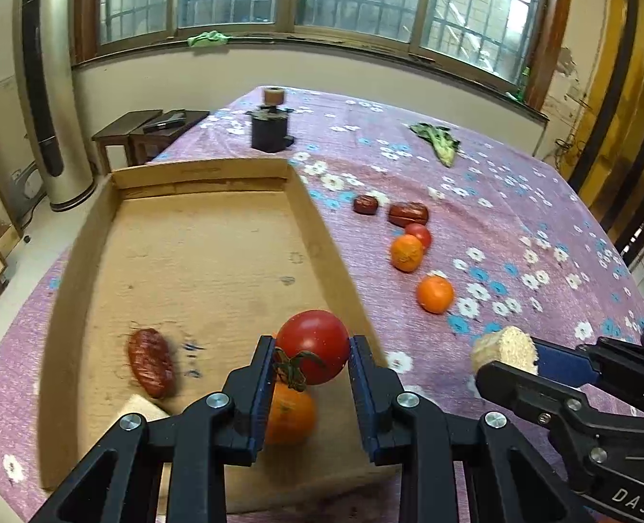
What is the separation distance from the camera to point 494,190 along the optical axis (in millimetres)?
441

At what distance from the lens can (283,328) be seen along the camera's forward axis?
0.11 meters

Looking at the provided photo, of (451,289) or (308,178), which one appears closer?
(451,289)

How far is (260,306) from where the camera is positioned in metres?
0.21

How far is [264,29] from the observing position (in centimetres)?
110.8

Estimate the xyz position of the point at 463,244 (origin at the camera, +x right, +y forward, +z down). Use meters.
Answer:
(0.162, 0.311, -0.020)

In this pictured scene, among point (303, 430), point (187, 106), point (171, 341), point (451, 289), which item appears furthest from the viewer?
point (187, 106)

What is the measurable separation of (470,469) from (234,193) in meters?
0.31

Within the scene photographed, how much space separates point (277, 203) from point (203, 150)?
0.533 ft

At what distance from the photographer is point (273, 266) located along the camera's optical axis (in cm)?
24.5

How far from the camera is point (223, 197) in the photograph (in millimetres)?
302

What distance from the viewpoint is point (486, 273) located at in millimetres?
287

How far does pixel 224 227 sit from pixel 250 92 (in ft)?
1.72

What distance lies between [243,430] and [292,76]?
56.58 inches

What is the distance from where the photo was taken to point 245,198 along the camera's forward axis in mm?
307

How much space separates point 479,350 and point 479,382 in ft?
0.06

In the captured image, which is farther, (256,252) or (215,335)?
(256,252)

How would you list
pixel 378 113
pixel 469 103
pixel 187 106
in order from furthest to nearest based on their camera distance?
pixel 187 106 > pixel 469 103 > pixel 378 113

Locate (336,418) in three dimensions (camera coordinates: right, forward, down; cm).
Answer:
(1.0, 16.6, 9.7)

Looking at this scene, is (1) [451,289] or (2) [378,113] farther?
(2) [378,113]

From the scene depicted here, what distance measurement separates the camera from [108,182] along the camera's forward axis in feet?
0.78

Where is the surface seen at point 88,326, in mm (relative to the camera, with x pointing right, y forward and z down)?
(-172, 165, 47)

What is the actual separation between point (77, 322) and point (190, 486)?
186 mm
